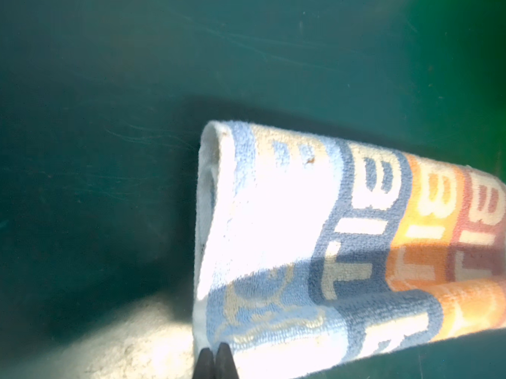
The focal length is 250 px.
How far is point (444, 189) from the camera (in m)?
0.168
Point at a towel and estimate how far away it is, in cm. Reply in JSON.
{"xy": [355, 249], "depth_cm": 14.2}
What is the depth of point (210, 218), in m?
0.102
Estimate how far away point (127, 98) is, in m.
0.109
